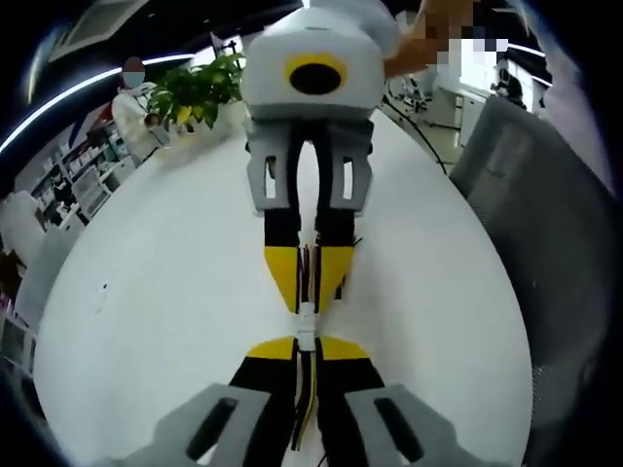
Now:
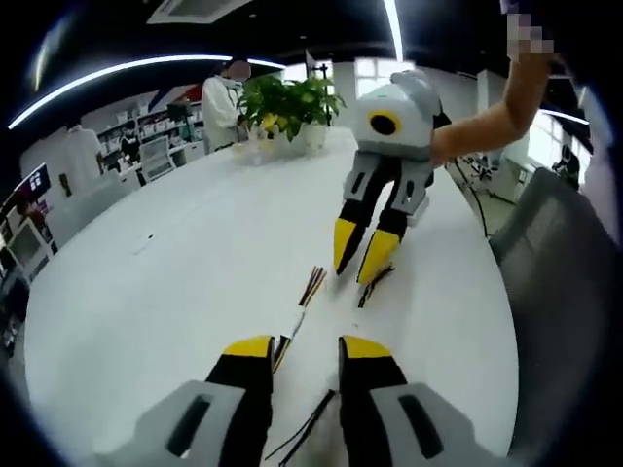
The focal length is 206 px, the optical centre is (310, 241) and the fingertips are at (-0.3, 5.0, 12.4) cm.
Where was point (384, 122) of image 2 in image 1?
[321, 73]
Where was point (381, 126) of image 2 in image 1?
[312, 82]
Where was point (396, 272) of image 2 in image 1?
[363, 243]
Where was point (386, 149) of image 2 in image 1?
[319, 110]
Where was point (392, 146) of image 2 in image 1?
[330, 109]
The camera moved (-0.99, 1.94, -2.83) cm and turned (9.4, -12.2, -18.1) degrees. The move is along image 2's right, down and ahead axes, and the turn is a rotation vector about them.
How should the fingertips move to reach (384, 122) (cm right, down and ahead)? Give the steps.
Same point in image 1: (321, 73)
Lens distortion: too large to triangulate
Estimated depth ≈ 14.6 cm
Right of the camera ≈ 6.4 cm
Down from the camera ≈ -10.2 cm
From the fingertips = (right, down, depth) - fingertips = (6.4, -10.2, 14.6) - (-0.3, 5.0, 12.4) = (6.7, -15.2, 2.2) cm
Is that point where the fingertips would close? no
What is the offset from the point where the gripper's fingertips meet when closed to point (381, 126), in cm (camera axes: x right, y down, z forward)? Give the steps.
Same point in image 1: (312, 82)
Lens distortion: too large to triangulate
Estimated depth ≈ 15.2 cm
Right of the camera ≈ 6.2 cm
Down from the camera ≈ -10.0 cm
From the fingertips = (right, down, depth) - fingertips = (6.2, -10.0, 15.2) - (-0.3, 5.0, 12.4) = (6.5, -15.0, 2.8) cm
Is that point where the fingertips would close? no
